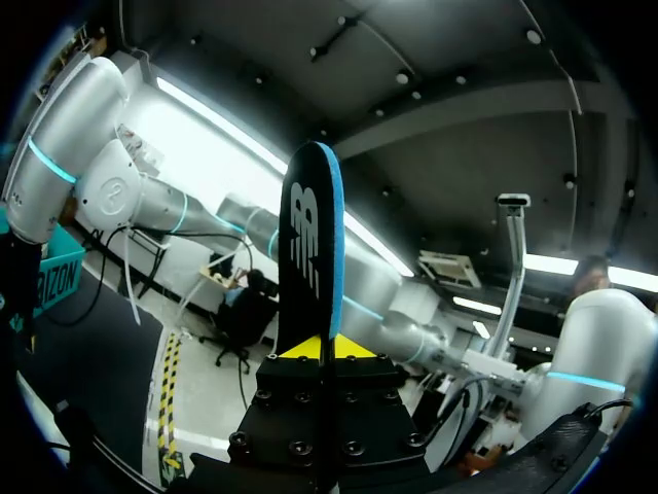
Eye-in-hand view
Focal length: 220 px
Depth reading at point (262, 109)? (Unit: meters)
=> Somewhere near 2.58 metres.
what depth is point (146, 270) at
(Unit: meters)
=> The camera is 2.24 metres from point (146, 270).
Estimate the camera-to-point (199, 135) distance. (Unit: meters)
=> Point (199, 135) sits about 2.44 metres away.
